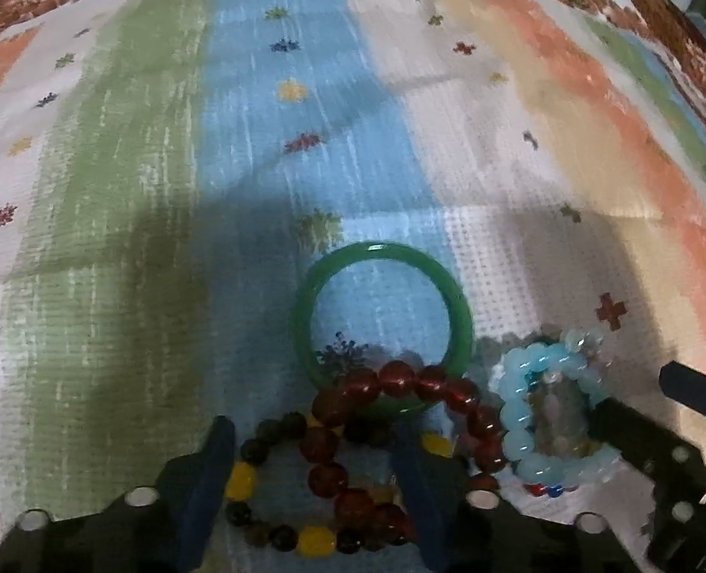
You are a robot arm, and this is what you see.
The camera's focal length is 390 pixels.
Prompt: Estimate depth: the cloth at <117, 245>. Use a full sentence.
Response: The cloth at <117, 245> is at a depth of 0.156 metres.

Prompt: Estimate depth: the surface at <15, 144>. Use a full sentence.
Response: The surface at <15, 144> is at a depth of 0.180 metres.

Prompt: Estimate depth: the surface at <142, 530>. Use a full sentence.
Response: The surface at <142, 530> is at a depth of 0.053 metres.

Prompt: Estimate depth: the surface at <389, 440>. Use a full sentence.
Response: The surface at <389, 440> is at a depth of 0.134 metres.

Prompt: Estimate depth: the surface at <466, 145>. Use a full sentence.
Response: The surface at <466, 145> is at a depth of 0.203 metres.

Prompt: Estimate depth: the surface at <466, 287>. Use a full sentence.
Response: The surface at <466, 287> is at a depth of 0.165 metres.

